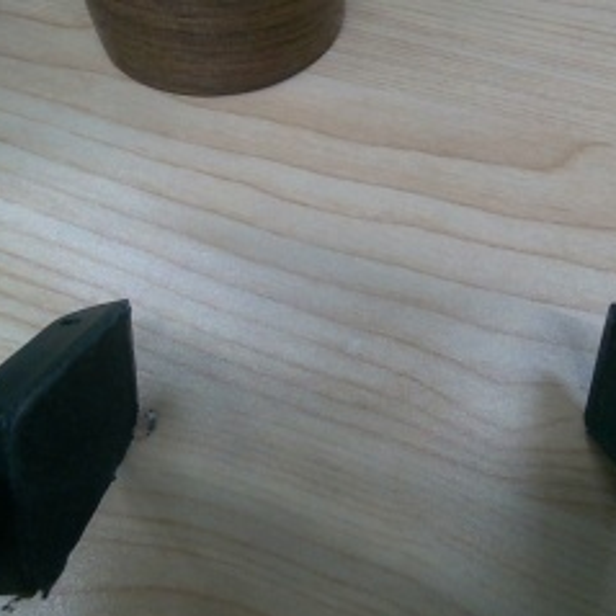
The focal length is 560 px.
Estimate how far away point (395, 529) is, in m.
0.093
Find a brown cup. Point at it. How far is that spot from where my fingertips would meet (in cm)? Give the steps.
Where the fingertips would meet: at (350, 341), depth ≈ 11.2 cm
Brown cup: at (204, 47), depth ≈ 12.6 cm
Ahead = object depth - fingertip depth = 12.6 - 11.2 = 1.4 cm
Right of the fingertips ≈ -3.2 cm
Down from the fingertips ≈ -6.6 cm
Straight-line distance = sqrt(ahead^2 + right^2 + down^2) = sqrt(1.4^2 + (-3.2)^2 + (-6.6)^2) = 7.5 cm
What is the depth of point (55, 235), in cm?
12.1
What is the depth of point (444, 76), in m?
0.142
